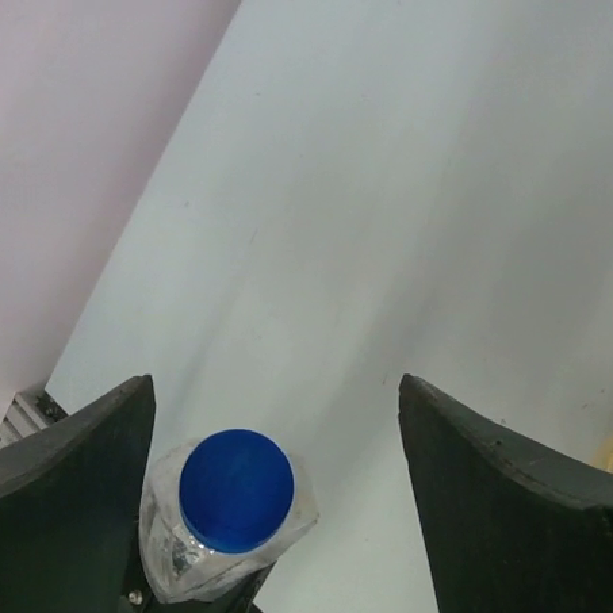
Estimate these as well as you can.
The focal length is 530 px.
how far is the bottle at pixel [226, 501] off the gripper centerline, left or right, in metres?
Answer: left: 0.012 metres
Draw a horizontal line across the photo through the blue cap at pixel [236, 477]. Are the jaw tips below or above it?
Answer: above
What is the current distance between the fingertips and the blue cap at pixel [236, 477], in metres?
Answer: about 0.027 metres
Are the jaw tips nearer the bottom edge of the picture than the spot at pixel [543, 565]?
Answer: no
